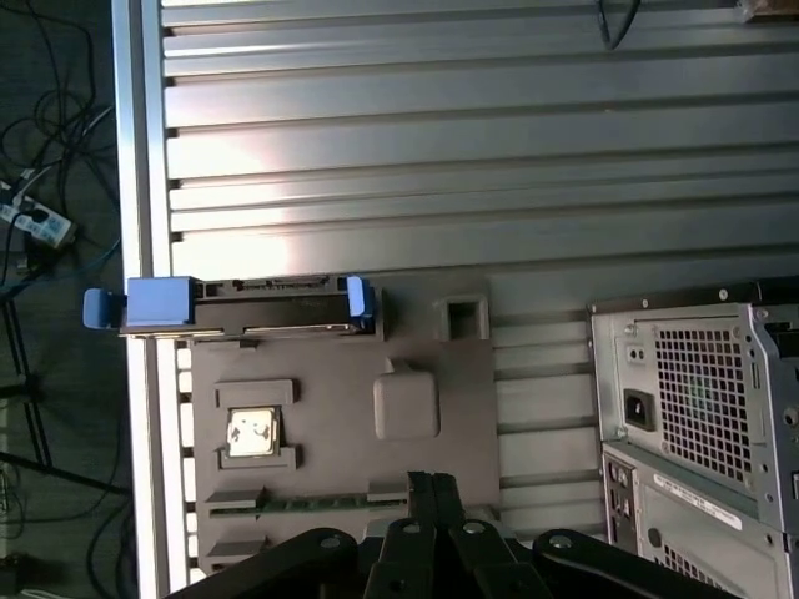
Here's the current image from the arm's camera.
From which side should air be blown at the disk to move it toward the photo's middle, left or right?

left

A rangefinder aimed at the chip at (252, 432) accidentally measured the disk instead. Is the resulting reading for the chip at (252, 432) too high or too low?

too low

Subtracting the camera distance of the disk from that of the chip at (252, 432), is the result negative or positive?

positive

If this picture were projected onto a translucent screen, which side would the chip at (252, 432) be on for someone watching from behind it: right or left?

right

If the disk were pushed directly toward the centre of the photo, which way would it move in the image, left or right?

right

